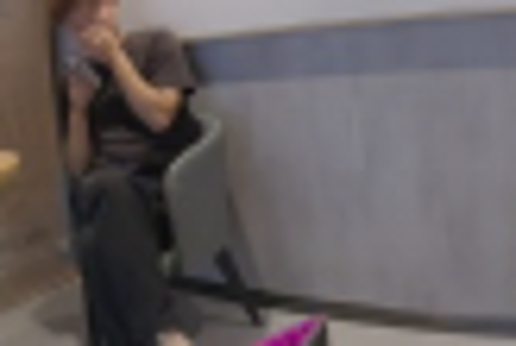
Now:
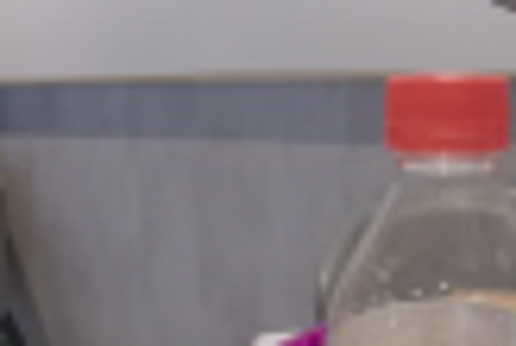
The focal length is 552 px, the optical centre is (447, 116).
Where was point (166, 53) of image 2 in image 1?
out of view
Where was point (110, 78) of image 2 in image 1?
[331, 23]
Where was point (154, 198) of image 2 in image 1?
[377, 126]
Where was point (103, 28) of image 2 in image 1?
out of view
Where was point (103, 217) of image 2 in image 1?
[326, 148]
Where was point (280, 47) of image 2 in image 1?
out of view
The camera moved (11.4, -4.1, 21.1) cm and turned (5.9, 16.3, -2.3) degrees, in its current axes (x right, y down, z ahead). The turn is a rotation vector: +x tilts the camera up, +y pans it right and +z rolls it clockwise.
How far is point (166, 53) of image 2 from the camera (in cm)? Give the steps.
Match in image 1: out of view, so can't triangulate
Depth by eye ≈ 126.1 cm
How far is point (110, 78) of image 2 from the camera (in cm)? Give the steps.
Match in image 1: (331, 23)
Lens distortion: too large to triangulate
Depth by eye ≈ 126.2 cm
